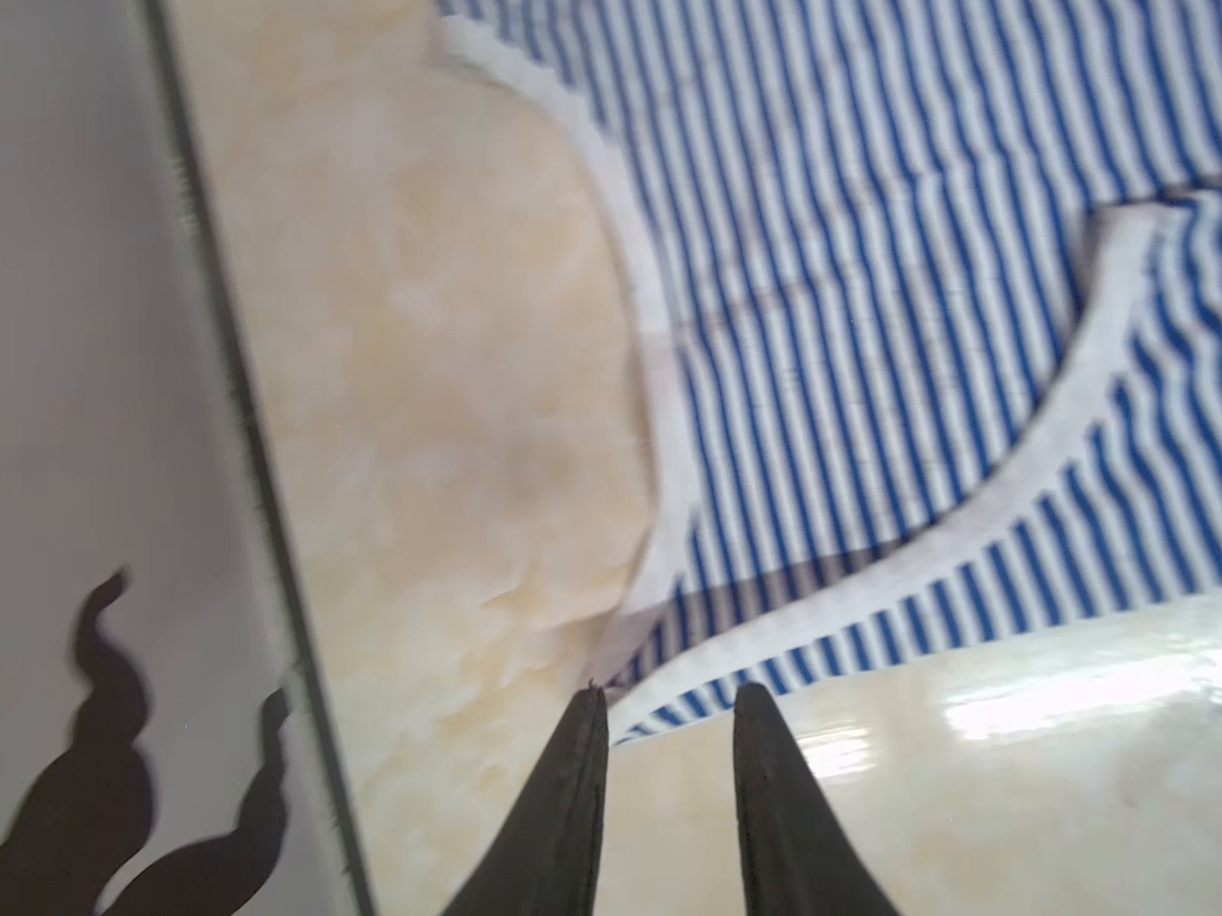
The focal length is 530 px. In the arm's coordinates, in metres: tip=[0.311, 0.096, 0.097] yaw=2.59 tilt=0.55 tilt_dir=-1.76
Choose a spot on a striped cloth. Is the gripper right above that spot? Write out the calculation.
Striped cloth: pixel (875, 131)
Going straight down, the gripper lands at: (712, 595)
Error right in the picture ≈ 0.055 m
Error up in the picture ≈ 0.145 m
Picture right, in the arm's axes = (cos(yaw), sin(yaw)) = (cos(2.59), sin(2.59)) = (-0.852, 0.524)
Picture up, in the arm's axes = (-sin(yaw), cos(yaw)) = (-0.524, -0.852)
Move = error right * picture right + error up * picture up = 0.055 * (-0.852, 0.524) + 0.145 * (-0.524, -0.852) = (-0.123, -0.095) m
New position = tip + move = (0.311, 0.096) + (-0.123, -0.095) = (0.188, 0.001) m
Distance to move = sqrt((-0.123)^2 + (-0.095)^2) = 0.155 m
Lined up (within 0.02 m)? 0.155 >= 0.02, so no
